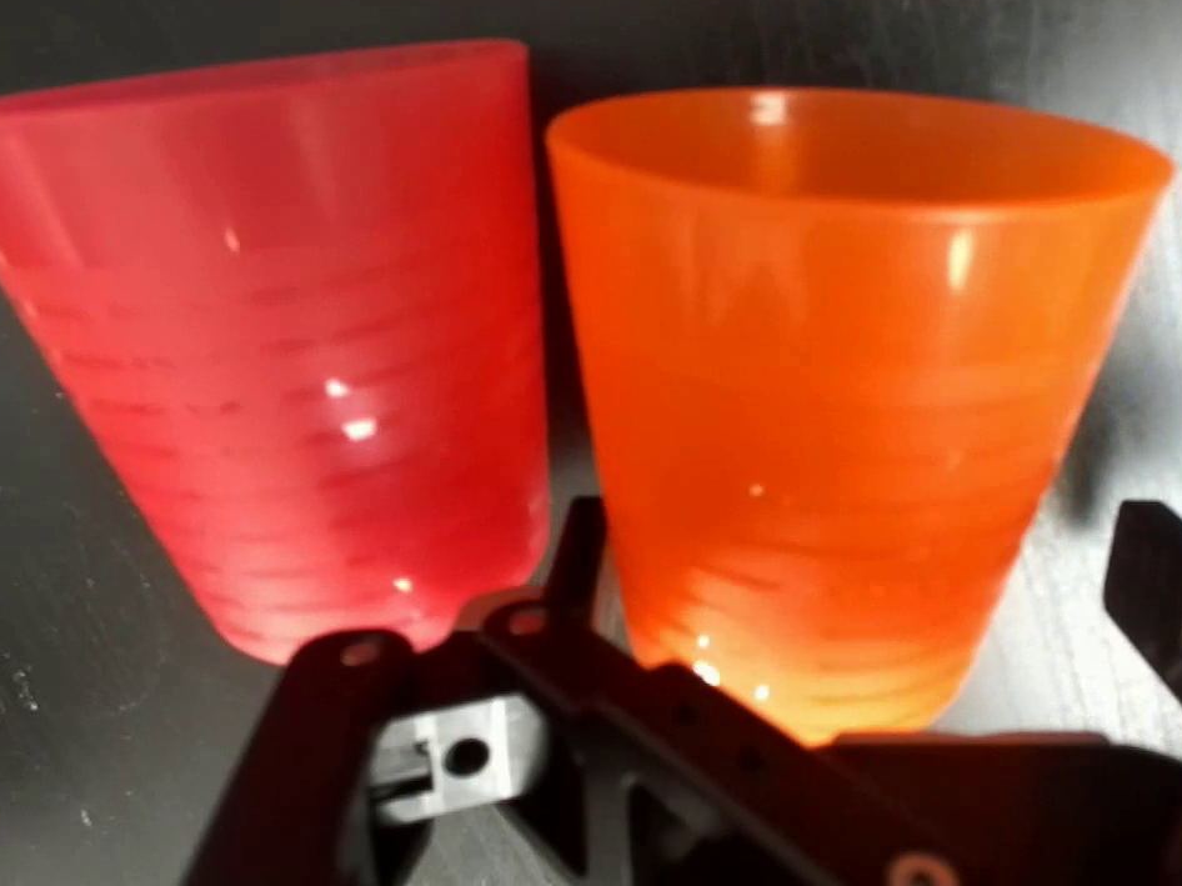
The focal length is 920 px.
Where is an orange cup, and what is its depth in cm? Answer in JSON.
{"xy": [855, 253], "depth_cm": 9.0}
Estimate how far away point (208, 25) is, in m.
0.163
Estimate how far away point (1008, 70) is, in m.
0.149
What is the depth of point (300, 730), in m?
0.094
